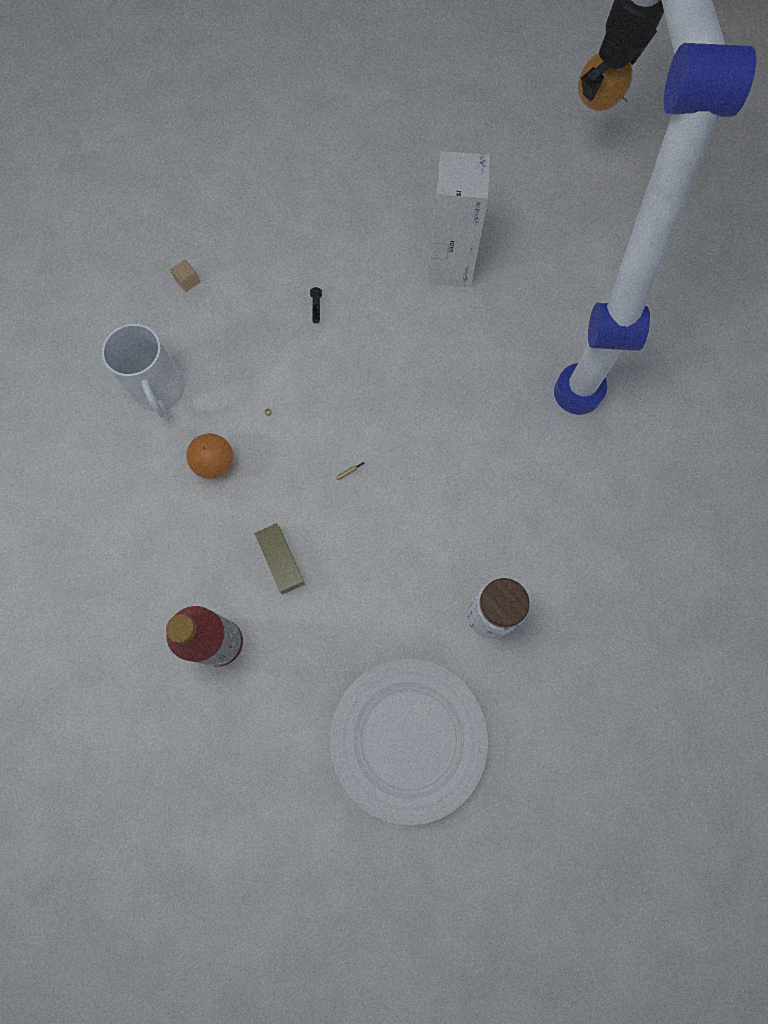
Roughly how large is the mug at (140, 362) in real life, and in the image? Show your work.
True size ≈ 13.2 cm
Edges: (114, 330), (175, 403)
Size in the image = √((175 − 114)² + (403 − 330)²) = 95 px
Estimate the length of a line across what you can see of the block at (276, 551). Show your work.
True size ≈ 9.4 cm
Edges: (266, 528), (293, 589)
Size in the image = √((293 − 266)² + (589 − 528)²) = 67 px
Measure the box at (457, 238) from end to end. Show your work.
True size ≈ 19.9 cm
Edges: (453, 285), (466, 153)
Size in the image = √((466 − 453)² + (285 − 153)²) = 133 px
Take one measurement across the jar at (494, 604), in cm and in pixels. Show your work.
True size ≈ 6.0 cm
Edges: (480, 590), (516, 626)
Size in the image = √((516 − 480)² + (626 − 590)²) = 51 px
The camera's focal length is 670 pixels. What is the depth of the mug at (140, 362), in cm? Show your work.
Distance from the camera = focal length × true size / size in the image = 670 × 13.2 / 95 = 93.1 cm
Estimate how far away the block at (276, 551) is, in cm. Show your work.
Distance from the camera = focal length × true size / size in the image = 670 × 9.4 / 67 = 94.0 cm
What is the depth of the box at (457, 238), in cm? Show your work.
Distance from the camera = focal length × true size / size in the image = 670 × 19.9 / 133 = 100.2 cm
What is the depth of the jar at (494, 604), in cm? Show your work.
Distance from the camera = focal length × true size / size in the image = 670 × 6.0 / 51 = 78.8 cm
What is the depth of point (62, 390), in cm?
102.0
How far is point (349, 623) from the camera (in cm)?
92.1
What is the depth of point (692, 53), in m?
0.586
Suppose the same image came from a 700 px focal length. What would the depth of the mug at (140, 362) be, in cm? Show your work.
Distance from the camera = focal length × true size / size in the image = 700 × 13.2 / 95 = 97.3 cm
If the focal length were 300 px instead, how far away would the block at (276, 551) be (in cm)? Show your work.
Distance from the camera = focal length × true size / size in the image = 300 × 9.4 / 67 = 42.1 cm
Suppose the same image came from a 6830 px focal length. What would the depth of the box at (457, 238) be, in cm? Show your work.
Distance from the camera = focal length × true size / size in the image = 6830 × 19.9 / 133 = 1021.9 cm
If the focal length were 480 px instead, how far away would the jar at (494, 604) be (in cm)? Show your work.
Distance from the camera = focal length × true size / size in the image = 480 × 6.0 / 51 = 56.5 cm
